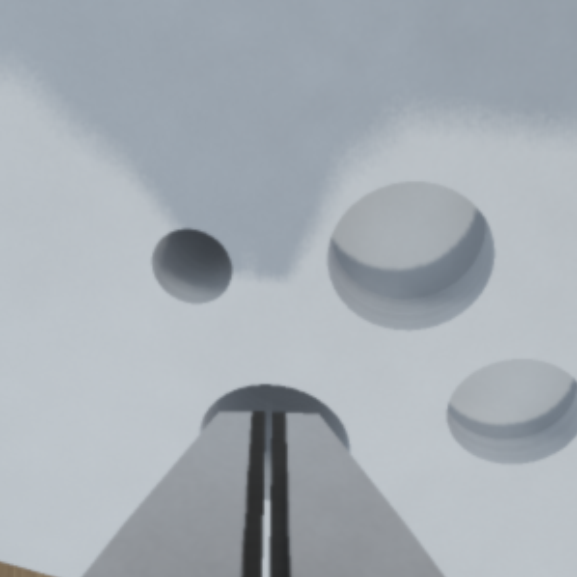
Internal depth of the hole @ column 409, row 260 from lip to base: 1.0 cm
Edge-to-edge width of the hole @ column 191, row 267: 1.3 cm
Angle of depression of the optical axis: 62°
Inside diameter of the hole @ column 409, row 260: 2.4 cm
